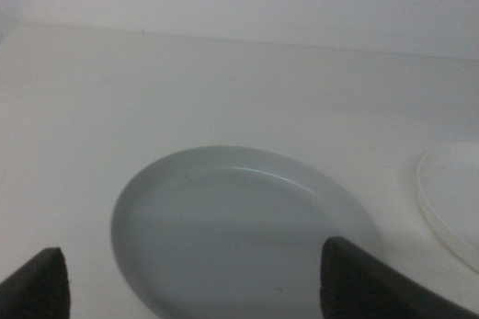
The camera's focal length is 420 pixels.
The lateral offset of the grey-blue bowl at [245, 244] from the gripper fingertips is 3.8 centimeters right.
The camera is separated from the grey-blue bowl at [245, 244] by 29.1 centimeters.
